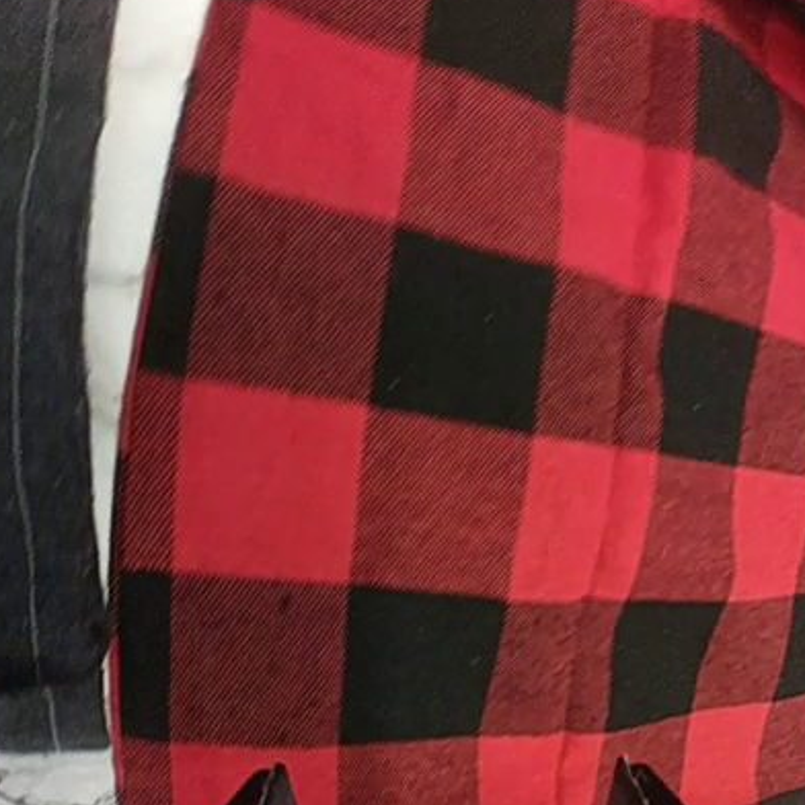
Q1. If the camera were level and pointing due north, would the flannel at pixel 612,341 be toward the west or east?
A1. East.

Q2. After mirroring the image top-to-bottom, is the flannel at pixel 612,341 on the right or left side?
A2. Right.

